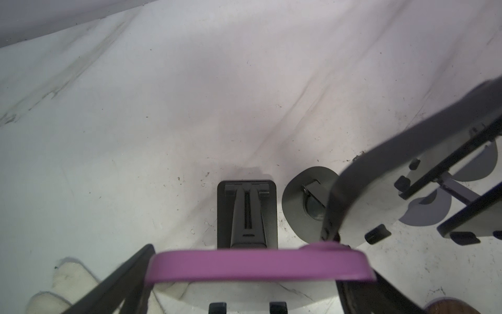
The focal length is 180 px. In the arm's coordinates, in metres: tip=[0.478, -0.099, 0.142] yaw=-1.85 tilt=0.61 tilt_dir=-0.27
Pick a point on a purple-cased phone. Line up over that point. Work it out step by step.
Purple-cased phone: pixel (258, 265)
Going straight down, the gripper lands at: (248, 237)
Error right in the image ≈ 0.004 m
Error up in the image ≈ 0.015 m, ignoring height (the point only appears below the landing spot because of the viewpoint)
Image right, in the arm's axes = (cos(yaw), sin(yaw)) = (cos(-1.85), sin(-1.85)) = (-0.276, -0.961)
Image up, in the arm's axes = (-sin(yaw), cos(yaw)) = (0.961, -0.276)
Move = error right × image right + error up × image up = 0.004 × (-0.276, -0.961) + 0.015 × (0.961, -0.276) = (0.013, -0.008) m
New position = tip + move = (0.478, -0.099) + (0.013, -0.008) = (0.491, -0.107) m
Distance to move = √(0.013² + (-0.008)²) = 0.015 m
Lined up already (within 0.02 m)? 0.015 < 0.02, so yes
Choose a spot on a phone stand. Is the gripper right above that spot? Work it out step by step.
Phone stand: pixel (247, 212)
Going straight down, the gripper lands at: (248, 237)
Error right in the image ≈ 0.000 m
Error up in the image ≈ 0.011 m
Image right, in the arm's axes = (cos(yaw), sin(yaw)) = (cos(-1.85), sin(-1.85)) = (-0.276, -0.961)
Image up, in the arm's axes = (-sin(yaw), cos(yaw)) = (0.961, -0.276)
Move = error right × image right + error up × image up = 0.000 × (-0.276, -0.961) + 0.011 × (0.961, -0.276) = (0.011, -0.003) m
New position = tip + move = (0.478, -0.099) + (0.011, -0.003) = (0.489, -0.102) m
Distance to move = √(0.011² + (-0.003)²) = 0.011 m
Lined up (within 0.02 m)? 0.011 < 0.02, so yes
